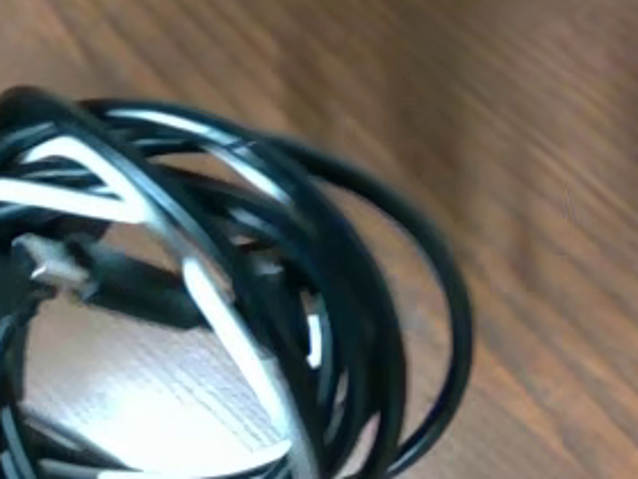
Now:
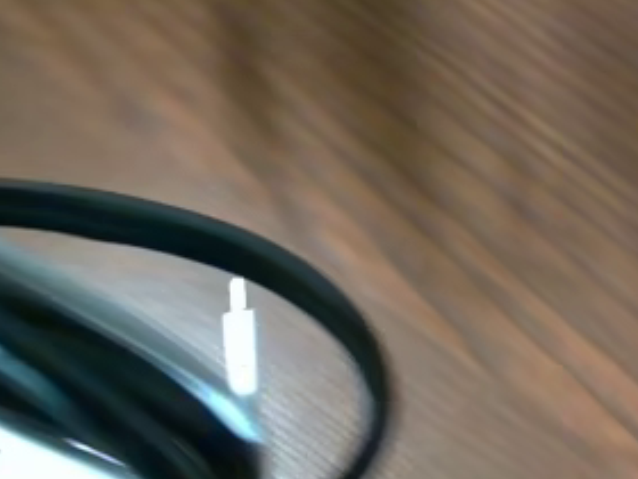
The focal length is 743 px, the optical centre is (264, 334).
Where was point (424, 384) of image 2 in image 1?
[511, 464]
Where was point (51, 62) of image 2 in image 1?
hidden
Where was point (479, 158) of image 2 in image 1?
[580, 249]
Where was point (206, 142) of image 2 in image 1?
hidden
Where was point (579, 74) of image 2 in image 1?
out of view
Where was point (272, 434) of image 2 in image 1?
out of view
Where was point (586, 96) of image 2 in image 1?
out of view
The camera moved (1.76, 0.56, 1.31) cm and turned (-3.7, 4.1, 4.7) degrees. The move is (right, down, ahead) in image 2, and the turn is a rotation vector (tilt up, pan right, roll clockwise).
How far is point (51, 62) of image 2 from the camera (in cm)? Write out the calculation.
Match in image 1: hidden, so can't triangulate
Depth by eye ≈ 30.5 cm
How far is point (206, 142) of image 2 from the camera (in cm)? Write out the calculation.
Match in image 1: hidden, so can't triangulate
Depth by eye ≈ 29.7 cm
